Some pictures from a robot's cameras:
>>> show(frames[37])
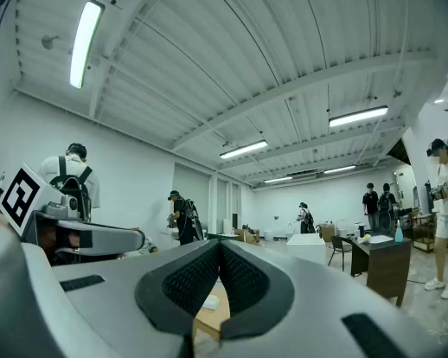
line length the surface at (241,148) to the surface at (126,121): 8 ft
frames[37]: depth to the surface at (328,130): 8 ft
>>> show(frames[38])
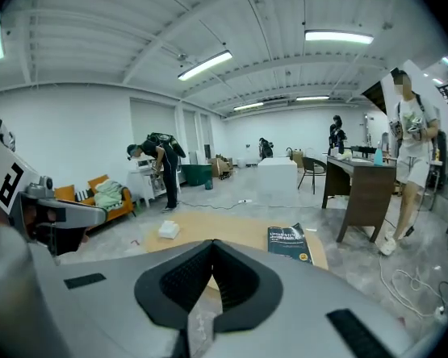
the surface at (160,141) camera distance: 6 ft
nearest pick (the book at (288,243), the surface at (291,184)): The book at (288,243)
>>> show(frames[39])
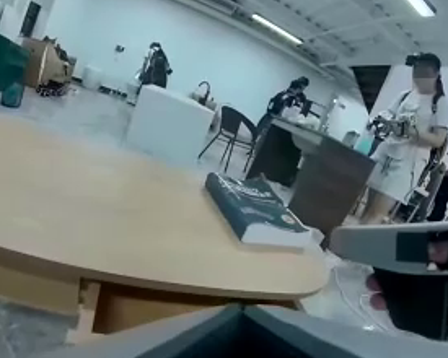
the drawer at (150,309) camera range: 1 ft
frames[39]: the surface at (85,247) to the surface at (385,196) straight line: 6 ft
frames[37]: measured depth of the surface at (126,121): 7 ft
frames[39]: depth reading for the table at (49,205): 1 ft
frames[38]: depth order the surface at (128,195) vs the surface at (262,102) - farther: The surface at (262,102)
